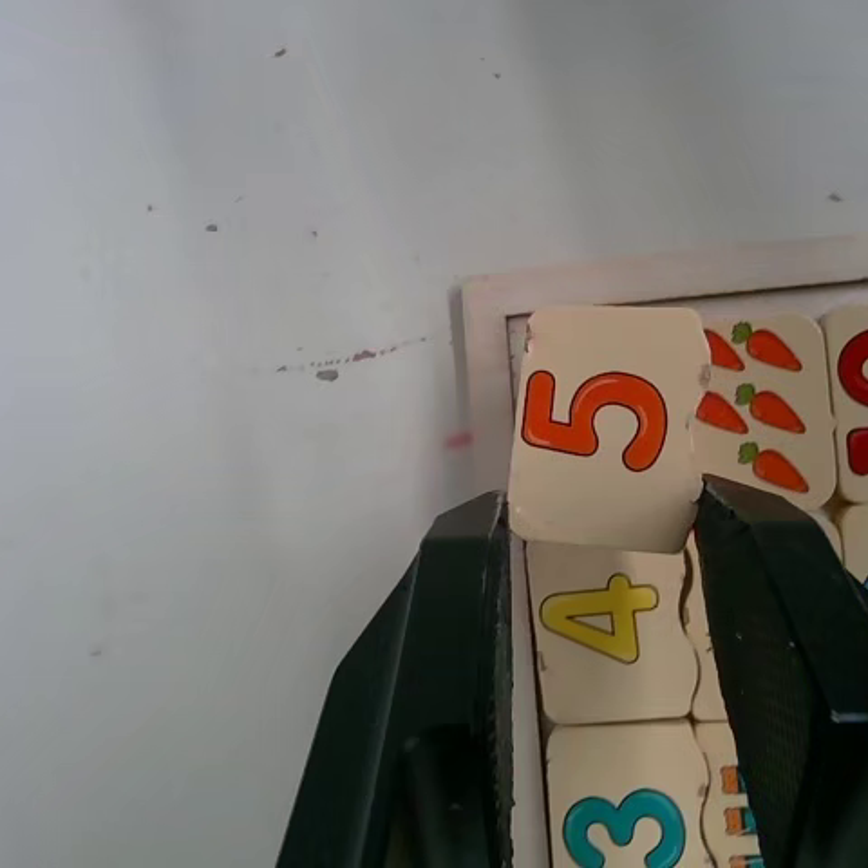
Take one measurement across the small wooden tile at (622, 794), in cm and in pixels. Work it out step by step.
Physical span ≈ 2.7 cm
Endpoints: (548, 794), (704, 794)
Span in the image = 704 − 548 = 156 px
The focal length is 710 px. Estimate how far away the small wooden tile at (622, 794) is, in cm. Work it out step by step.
Distance = focal length × physical span / span in the image = 710 × 2.7 / 156 = 12.3 cm
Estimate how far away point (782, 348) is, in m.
0.13
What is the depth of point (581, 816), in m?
0.13
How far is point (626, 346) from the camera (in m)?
0.10
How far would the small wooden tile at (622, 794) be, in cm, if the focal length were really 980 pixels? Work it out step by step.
Distance = focal length × physical span / span in the image = 980 × 2.7 / 156 = 17.0 cm
